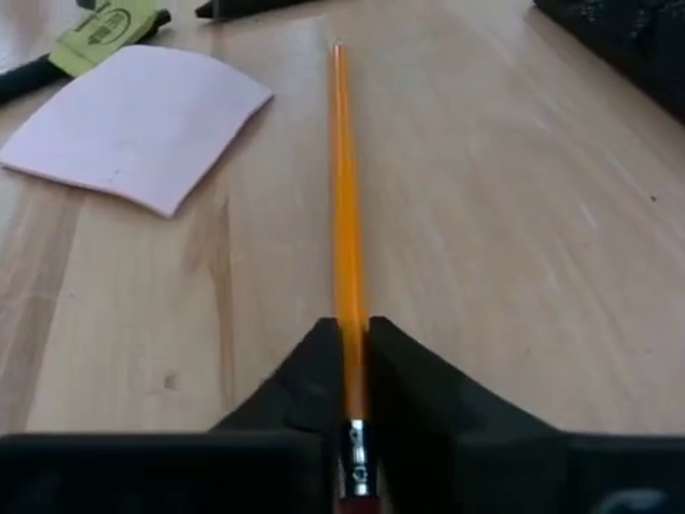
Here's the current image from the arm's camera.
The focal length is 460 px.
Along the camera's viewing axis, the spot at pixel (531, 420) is 6.3 centimeters out.
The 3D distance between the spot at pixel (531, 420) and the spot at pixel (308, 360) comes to 3.6 centimeters.
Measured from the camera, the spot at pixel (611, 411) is 10.9 centimeters away.
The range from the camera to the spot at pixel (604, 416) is 10.9 centimeters.
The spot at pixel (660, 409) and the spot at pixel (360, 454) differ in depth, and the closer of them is the spot at pixel (360, 454).
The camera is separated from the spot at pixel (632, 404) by 11.0 centimeters.
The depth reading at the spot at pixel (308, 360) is 8.0 centimeters.
